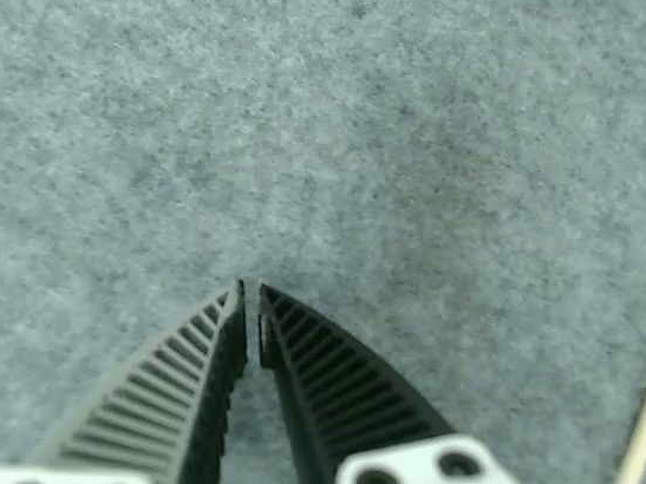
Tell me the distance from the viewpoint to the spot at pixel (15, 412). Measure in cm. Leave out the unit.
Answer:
12.1
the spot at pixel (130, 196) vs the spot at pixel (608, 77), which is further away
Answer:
spot at pixel (608, 77)
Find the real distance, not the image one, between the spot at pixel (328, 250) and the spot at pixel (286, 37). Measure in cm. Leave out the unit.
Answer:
5.9
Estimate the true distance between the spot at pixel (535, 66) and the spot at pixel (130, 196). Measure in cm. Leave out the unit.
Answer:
12.5
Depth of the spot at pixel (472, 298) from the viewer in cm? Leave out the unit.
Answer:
15.5
